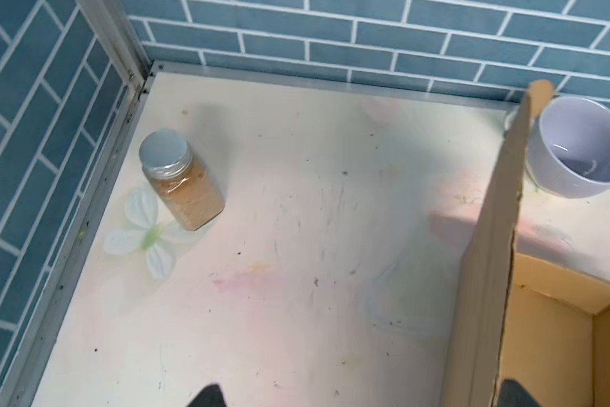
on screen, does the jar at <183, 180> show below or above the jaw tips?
above
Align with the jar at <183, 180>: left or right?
left
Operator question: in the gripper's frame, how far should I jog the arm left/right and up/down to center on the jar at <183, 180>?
left 6 inches and down 3 inches
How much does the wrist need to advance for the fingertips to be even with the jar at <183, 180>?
10 inches
